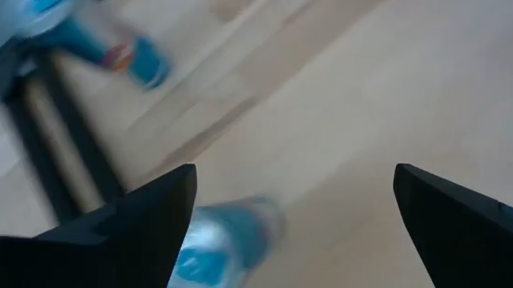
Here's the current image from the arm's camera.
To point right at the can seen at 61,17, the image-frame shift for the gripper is up.
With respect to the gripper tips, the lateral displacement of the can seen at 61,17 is 14.7 centimeters to the left.
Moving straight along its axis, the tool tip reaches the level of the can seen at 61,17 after 11.7 centimeters.
